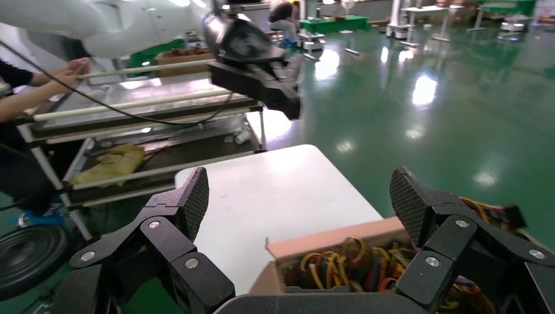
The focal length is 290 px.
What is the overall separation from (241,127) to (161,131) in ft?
1.821

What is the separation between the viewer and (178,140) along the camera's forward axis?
6.177ft

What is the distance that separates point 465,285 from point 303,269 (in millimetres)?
215

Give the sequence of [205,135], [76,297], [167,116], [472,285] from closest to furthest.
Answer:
[76,297], [472,285], [167,116], [205,135]

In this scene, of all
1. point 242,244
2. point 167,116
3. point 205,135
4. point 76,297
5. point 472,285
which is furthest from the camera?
point 205,135

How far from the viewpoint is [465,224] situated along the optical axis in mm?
98

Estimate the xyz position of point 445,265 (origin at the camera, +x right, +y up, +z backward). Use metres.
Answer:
(0.046, -0.029, -0.078)

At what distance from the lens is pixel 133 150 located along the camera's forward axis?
168.0cm

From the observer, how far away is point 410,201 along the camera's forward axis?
4.94 inches

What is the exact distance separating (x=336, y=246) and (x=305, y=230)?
40.4cm

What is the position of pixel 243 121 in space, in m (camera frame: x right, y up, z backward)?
(-0.261, 0.285, -2.094)

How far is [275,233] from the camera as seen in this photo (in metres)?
0.811

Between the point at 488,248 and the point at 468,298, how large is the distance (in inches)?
15.14

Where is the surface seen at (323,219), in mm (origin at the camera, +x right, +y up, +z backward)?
(133, -177, -856)

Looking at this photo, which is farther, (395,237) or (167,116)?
(167,116)

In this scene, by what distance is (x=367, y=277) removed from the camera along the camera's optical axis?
40.3cm

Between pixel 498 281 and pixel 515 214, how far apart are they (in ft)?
1.499

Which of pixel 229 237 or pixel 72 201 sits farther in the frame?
pixel 72 201

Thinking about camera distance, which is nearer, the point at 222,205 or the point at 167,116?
the point at 222,205

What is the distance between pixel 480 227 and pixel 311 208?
81.2 cm

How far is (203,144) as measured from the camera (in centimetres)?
184.7

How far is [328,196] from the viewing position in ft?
3.084

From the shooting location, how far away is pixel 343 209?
2.919 feet
